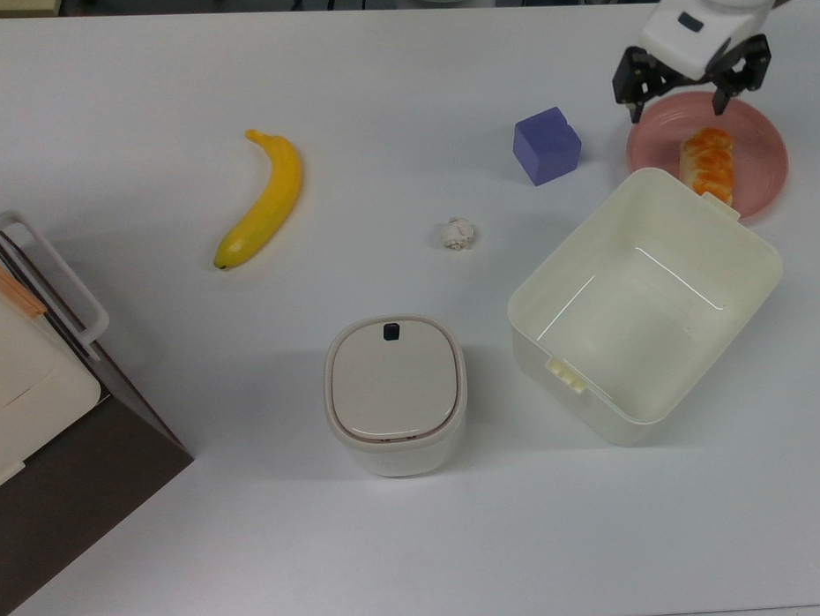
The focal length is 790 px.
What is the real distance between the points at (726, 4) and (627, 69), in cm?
15.2
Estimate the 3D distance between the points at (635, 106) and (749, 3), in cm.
20.3
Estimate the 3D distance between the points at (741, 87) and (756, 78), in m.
0.02
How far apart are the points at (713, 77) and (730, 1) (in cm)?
14.1
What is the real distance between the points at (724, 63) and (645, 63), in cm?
7.8
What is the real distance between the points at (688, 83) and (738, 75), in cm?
6.4
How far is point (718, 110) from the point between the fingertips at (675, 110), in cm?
4.5
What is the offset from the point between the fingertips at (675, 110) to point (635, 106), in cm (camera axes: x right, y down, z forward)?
-4.9, 0.2, -2.9
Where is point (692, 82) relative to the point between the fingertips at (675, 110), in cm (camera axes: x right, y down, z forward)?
0.3, -1.3, -6.5
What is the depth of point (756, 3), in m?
0.65
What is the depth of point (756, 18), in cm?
67.0
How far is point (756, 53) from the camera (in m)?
0.77
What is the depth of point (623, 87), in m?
0.79
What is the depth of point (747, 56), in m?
0.78
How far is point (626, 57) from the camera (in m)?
0.78
